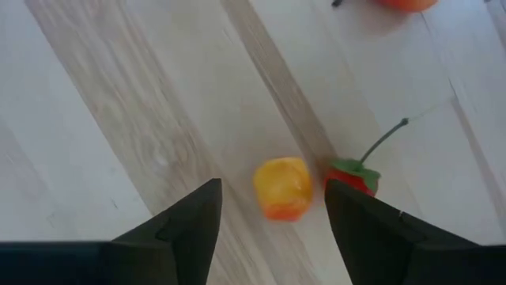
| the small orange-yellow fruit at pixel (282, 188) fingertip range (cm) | 0.5 |
